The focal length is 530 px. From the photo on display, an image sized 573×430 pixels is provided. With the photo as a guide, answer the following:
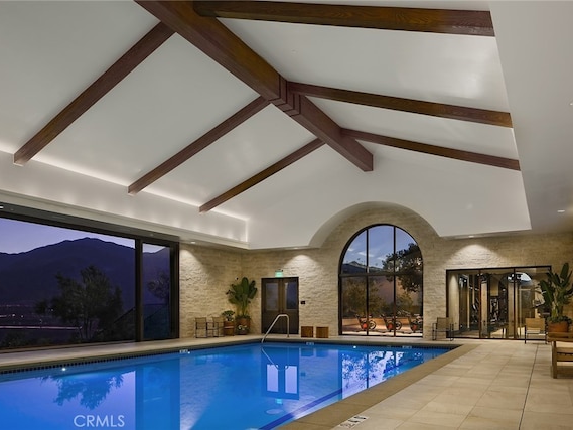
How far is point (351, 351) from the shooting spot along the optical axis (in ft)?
42.4

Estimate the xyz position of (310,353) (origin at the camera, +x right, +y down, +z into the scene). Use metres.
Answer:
(0.57, 3.30, 12.56)

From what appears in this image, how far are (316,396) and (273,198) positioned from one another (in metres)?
8.50

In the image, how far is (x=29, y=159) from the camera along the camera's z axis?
9064mm

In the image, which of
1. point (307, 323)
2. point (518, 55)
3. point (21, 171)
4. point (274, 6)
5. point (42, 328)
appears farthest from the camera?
point (307, 323)

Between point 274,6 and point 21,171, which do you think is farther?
point 21,171

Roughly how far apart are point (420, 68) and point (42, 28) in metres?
4.80

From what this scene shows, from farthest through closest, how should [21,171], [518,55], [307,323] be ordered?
[307,323], [21,171], [518,55]

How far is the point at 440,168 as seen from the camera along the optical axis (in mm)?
12822

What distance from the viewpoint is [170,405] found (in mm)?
6885

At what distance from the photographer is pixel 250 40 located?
24.7 feet

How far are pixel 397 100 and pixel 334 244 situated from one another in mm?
8112

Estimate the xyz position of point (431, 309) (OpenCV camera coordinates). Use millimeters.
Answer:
(3906, 2550, 14253)

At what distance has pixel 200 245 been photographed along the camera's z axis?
1549 cm

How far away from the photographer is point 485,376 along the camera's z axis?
7.08 meters

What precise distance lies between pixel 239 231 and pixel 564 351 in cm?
1041

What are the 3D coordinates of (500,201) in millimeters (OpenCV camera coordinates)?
(5064, -309, 12503)

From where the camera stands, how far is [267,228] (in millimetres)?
15723

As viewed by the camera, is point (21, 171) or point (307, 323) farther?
point (307, 323)

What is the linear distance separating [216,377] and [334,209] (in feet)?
22.4

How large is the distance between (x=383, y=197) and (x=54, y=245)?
27.4 feet

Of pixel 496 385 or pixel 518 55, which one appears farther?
pixel 496 385

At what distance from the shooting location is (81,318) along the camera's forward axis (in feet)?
41.6
